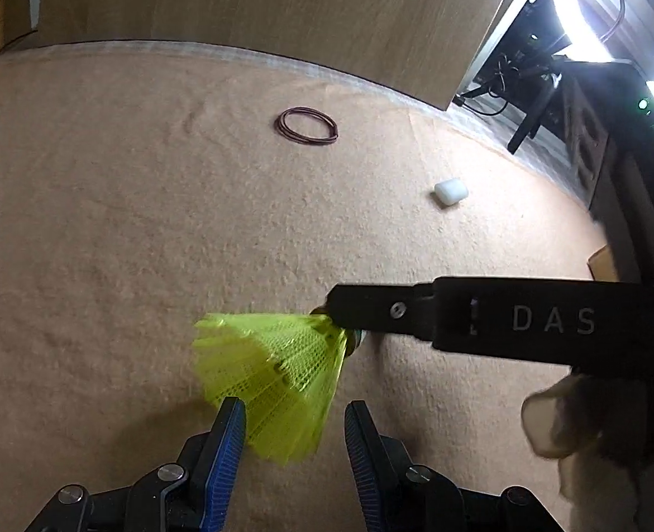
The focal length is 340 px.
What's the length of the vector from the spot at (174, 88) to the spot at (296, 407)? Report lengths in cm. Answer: About 28.4 cm.
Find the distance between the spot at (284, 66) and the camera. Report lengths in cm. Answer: 33.5 cm or so.
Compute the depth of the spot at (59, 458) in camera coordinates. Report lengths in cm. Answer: It's 9.9 cm away.
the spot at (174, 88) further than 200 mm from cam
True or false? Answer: true
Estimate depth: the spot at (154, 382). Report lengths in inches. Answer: Estimated at 5.3 in.
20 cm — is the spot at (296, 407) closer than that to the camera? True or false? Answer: true
